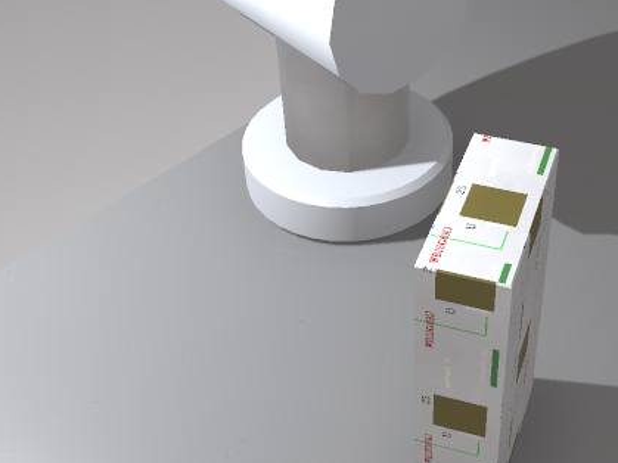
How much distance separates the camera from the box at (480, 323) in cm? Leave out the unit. 38.8
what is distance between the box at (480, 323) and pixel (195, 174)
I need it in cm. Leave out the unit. 33.6
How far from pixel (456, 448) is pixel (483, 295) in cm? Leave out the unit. 9.8
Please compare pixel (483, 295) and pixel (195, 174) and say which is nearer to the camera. pixel (483, 295)
